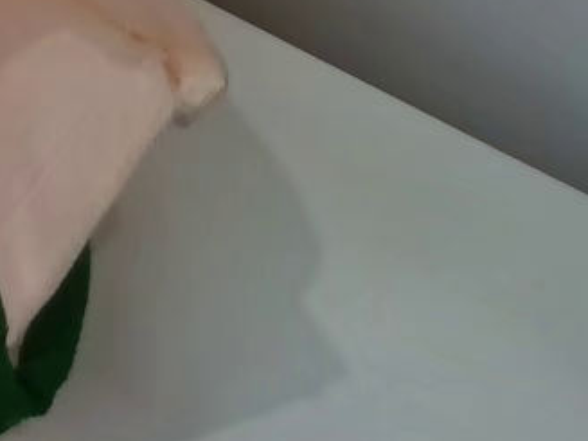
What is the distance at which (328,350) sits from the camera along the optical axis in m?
0.283

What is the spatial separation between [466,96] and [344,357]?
4.65 inches

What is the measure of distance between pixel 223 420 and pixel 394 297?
0.058 m

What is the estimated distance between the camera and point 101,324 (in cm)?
29.1

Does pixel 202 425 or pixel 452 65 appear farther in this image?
pixel 452 65

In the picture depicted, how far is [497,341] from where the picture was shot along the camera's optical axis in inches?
11.12

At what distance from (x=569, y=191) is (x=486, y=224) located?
0.028 m

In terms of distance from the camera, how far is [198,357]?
283 mm

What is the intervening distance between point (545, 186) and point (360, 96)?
66 millimetres

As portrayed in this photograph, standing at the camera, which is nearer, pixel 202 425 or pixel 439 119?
pixel 202 425

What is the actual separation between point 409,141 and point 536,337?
7.8 cm

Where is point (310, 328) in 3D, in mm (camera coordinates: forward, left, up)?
(288, -4, -29)

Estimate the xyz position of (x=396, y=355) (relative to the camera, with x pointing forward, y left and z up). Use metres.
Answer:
(0.281, -0.027, -0.035)

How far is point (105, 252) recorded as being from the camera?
0.307 meters

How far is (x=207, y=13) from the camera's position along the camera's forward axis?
0.376 meters

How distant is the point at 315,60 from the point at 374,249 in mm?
82

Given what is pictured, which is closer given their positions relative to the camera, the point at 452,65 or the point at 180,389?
the point at 180,389

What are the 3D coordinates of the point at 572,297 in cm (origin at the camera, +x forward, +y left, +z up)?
(29.0, -7.4, -2.1)

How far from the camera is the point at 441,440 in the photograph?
0.868 ft

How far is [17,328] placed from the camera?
222mm

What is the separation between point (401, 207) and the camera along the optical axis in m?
0.313
